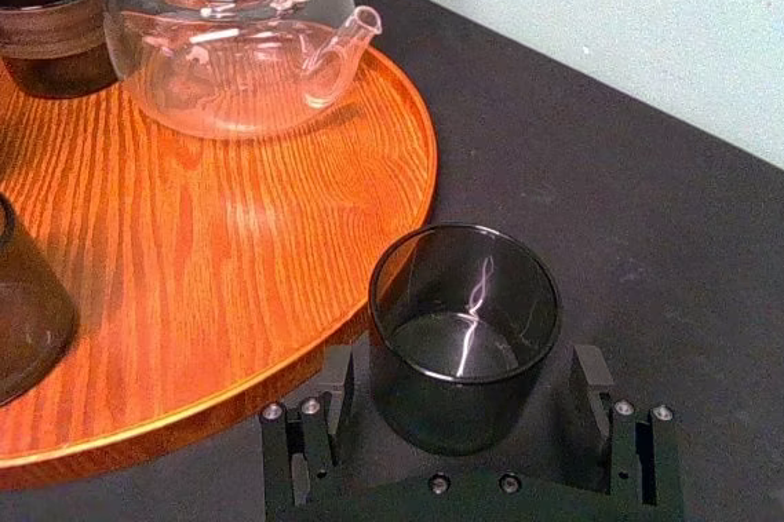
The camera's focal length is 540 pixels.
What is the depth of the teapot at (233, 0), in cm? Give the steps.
Actual span ~ 13.2 cm
Edges: (108, 0), (352, 0)
Apparent span = 352 - 108 = 244 px
Distance = focal length * actual span / apparent span = 540 * 13.2 / 244 = 29.2 cm
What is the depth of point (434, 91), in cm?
38.1
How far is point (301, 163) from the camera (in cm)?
30.9
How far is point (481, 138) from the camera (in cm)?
34.5
